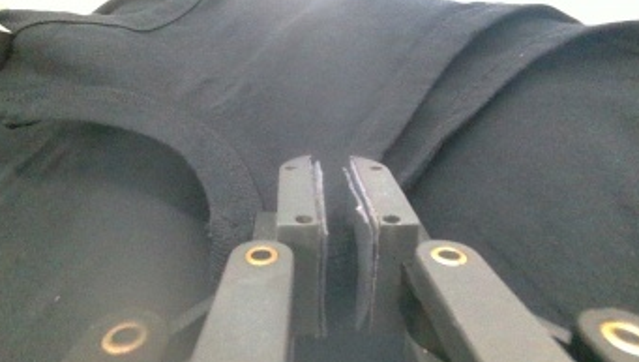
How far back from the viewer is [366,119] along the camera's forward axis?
0.166m

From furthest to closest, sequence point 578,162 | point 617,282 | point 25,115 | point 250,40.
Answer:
1. point 250,40
2. point 25,115
3. point 578,162
4. point 617,282

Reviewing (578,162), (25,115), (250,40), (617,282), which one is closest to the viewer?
(617,282)

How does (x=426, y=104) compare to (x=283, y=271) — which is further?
(x=426, y=104)

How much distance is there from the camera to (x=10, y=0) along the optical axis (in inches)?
12.98

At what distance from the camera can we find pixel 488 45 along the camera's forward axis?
17.7cm

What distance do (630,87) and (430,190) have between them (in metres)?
0.091

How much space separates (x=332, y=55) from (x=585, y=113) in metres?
0.103

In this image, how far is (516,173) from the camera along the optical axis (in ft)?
0.481

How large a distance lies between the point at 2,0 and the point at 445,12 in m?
0.374

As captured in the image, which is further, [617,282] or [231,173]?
[231,173]

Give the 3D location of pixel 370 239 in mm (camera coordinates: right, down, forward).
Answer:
(10, 11, 81)

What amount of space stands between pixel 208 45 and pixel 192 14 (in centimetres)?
3.1

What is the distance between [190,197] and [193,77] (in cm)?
5.8

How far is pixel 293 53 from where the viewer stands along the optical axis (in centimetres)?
18.7

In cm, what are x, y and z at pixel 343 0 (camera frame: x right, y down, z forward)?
(1.2, -9.0, 20.1)

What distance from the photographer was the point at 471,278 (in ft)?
0.213

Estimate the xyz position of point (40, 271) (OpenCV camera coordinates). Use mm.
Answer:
(-114, 37, 160)

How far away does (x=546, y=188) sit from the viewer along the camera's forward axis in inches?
5.43

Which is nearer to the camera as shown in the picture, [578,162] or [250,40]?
[578,162]

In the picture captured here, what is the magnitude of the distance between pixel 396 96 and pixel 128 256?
12.6 cm

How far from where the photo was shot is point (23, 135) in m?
0.198

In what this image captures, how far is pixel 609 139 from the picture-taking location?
14.7 centimetres
